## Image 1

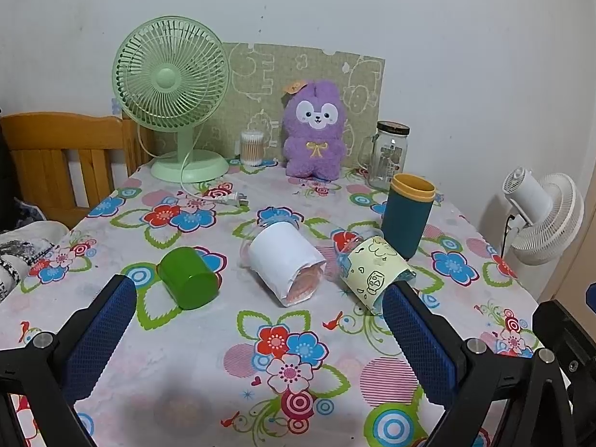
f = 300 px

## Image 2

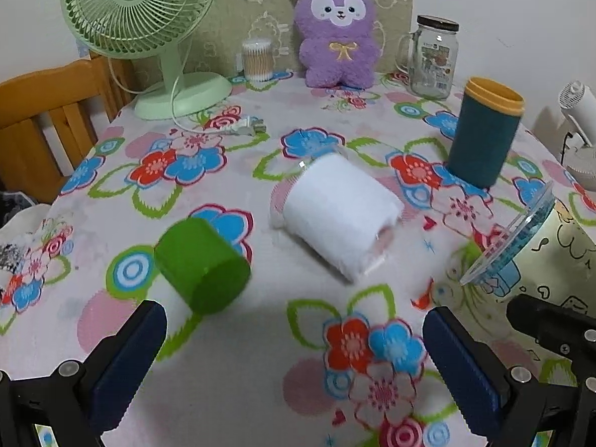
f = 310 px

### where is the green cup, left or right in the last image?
Left.

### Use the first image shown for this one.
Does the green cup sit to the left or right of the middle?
Right.

